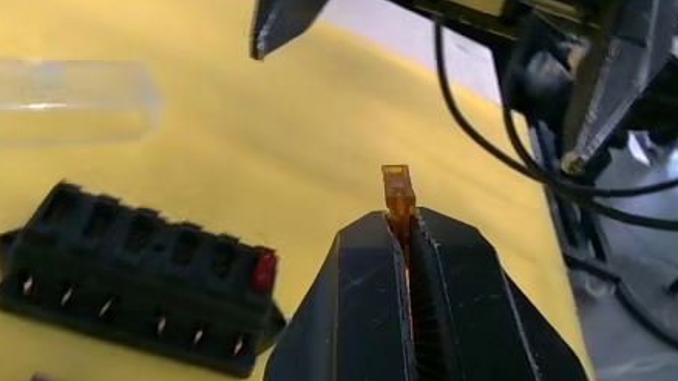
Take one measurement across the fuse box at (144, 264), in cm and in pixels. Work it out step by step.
Actual size ≈ 4.9 cm
Edge pixels: (121, 345), (160, 213)
Size in the image = √((160 − 121)² + (345 − 213)²) = 138 px
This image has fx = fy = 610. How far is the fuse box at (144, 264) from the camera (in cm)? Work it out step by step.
Depth = focal length × actual size ÷ size in the image = 610 × 4.9 ÷ 138 = 21.7 cm
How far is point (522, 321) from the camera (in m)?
0.068
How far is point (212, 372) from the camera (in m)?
0.223
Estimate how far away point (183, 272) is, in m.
0.212
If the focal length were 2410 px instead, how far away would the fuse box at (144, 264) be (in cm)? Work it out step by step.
Depth = focal length × actual size ÷ size in the image = 2410 × 4.9 ÷ 138 = 85.6 cm
